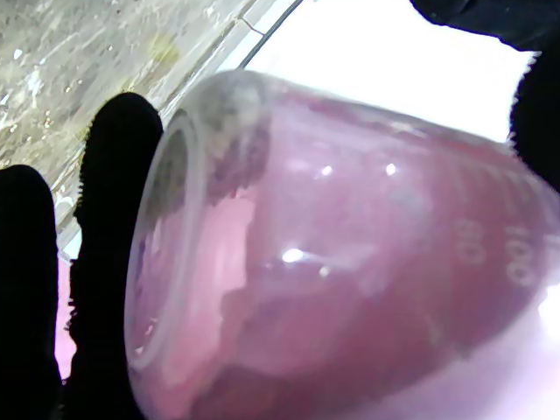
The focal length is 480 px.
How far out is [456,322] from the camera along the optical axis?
0.078 meters

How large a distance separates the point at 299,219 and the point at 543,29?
144 mm

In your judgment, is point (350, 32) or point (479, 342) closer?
point (479, 342)

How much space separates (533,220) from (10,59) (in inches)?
7.44

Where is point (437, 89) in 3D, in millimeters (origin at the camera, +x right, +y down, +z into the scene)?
(198, -153, 623)

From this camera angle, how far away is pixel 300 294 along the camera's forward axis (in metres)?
0.070

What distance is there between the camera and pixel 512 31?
0.166 m

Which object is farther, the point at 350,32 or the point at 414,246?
the point at 350,32

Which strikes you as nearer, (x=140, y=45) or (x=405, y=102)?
(x=140, y=45)

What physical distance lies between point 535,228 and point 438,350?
1.00 inches

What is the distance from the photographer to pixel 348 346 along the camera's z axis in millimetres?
74

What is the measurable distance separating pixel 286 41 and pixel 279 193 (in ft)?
1.954

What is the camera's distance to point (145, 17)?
27.5 centimetres

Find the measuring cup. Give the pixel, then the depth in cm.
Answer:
[342, 283], 7.1 cm

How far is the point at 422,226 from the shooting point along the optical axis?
0.076 m

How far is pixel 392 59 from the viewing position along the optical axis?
0.628 metres

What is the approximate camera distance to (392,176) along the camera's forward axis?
0.248 ft

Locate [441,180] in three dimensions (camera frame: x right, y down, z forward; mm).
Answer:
(26, -5, 79)
